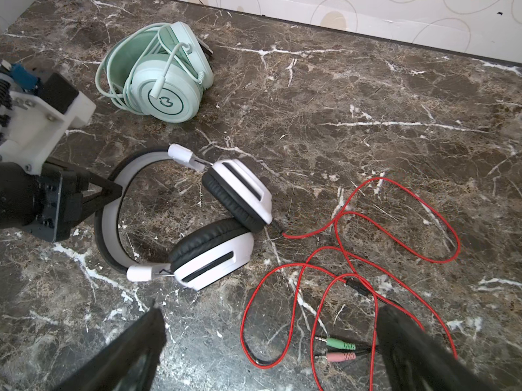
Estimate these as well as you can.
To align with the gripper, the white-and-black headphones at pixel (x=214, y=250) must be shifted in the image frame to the right.
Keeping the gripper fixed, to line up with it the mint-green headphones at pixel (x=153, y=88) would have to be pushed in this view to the right.
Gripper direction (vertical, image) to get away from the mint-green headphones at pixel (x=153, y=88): down.
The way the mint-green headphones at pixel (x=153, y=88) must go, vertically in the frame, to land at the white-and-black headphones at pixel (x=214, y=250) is down.
